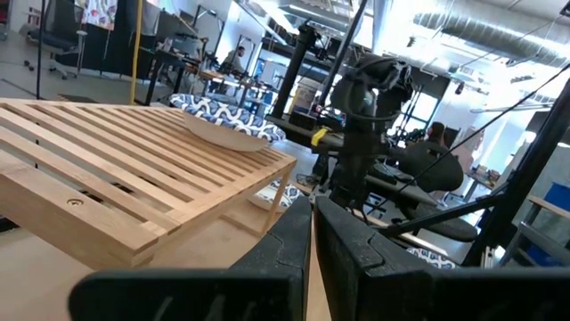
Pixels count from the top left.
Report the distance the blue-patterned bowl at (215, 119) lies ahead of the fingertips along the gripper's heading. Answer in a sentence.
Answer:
Only counting the approach direction, the blue-patterned bowl at (215, 119) is forward of the fingertip plane by 274 millimetres.
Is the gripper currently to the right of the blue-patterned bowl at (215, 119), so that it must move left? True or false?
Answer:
True.
